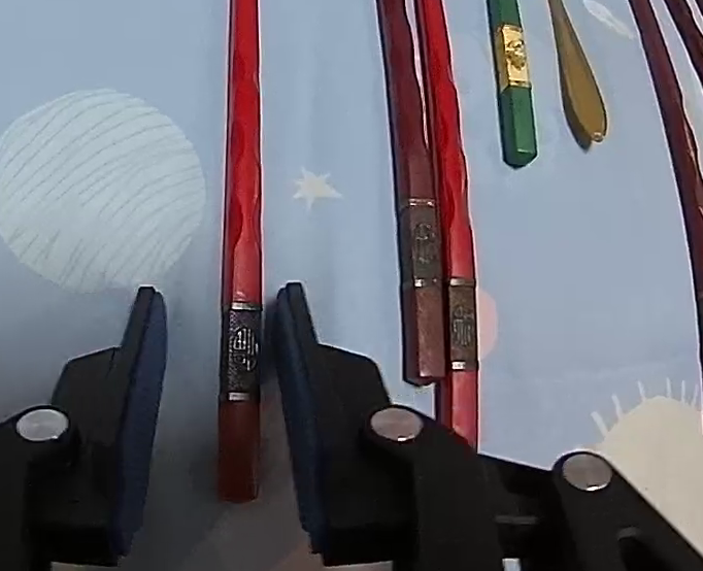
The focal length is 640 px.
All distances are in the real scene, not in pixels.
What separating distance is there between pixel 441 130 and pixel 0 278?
105 millimetres

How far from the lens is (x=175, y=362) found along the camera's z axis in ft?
0.401

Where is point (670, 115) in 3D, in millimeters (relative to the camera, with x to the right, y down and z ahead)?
(101, -45, 174)

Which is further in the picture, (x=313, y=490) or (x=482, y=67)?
(x=482, y=67)

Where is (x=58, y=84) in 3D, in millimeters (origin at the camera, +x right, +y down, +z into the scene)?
(-67, -45, 128)

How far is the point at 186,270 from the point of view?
127 millimetres

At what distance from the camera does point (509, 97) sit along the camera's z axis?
0.509ft

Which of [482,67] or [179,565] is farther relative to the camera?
[482,67]

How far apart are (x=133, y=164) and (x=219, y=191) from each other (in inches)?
0.77

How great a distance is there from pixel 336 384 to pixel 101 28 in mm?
103

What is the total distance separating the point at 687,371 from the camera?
0.154 m

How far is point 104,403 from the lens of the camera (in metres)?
0.081

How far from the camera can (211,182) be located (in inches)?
5.23

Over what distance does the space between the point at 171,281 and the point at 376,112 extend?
2.47 inches

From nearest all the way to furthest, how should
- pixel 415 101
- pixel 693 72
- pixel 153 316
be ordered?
1. pixel 153 316
2. pixel 415 101
3. pixel 693 72

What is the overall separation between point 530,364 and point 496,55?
3.21 inches

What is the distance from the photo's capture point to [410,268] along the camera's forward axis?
13.8 cm

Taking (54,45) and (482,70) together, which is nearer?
(54,45)

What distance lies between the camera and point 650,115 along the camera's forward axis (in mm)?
172

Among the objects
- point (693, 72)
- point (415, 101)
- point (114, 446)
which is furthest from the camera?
point (693, 72)

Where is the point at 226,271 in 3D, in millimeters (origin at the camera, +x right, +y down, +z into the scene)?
(-26, -3, 129)

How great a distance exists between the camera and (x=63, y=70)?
129mm

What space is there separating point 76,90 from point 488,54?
0.352 feet
